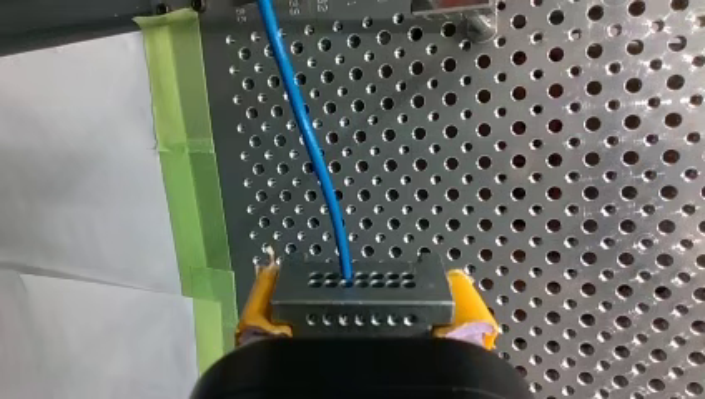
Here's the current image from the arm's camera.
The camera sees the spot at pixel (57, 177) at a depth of 433 millimetres.
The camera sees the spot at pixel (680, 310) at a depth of 297 millimetres.
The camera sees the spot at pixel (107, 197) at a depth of 419 millimetres.
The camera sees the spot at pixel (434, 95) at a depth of 312 millimetres.
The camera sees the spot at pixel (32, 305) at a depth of 483 millimetres.
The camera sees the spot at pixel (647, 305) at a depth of 301 millimetres.
